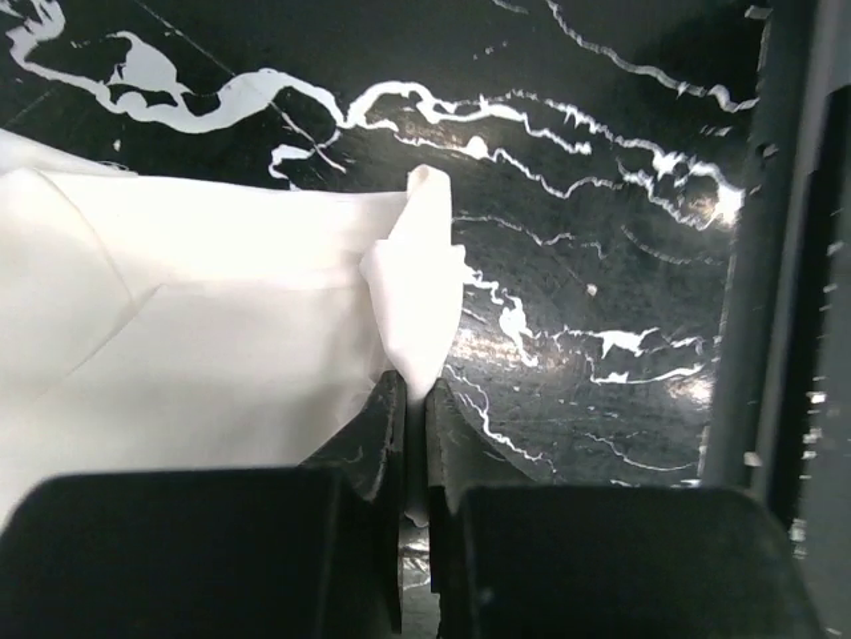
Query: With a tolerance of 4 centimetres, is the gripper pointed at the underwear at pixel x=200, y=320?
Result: no
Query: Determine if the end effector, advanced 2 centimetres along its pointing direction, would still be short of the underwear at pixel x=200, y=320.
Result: no
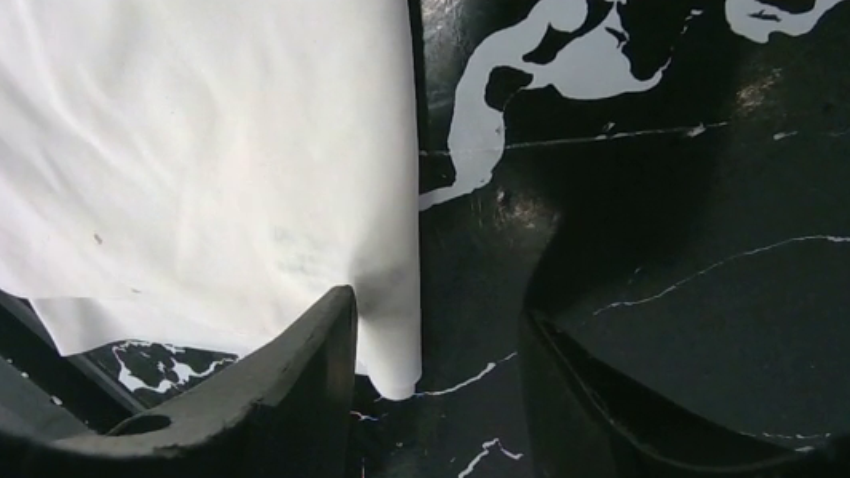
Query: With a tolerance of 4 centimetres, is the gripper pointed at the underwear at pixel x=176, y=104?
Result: no
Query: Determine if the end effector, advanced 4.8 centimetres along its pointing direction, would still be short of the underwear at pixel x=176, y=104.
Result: no
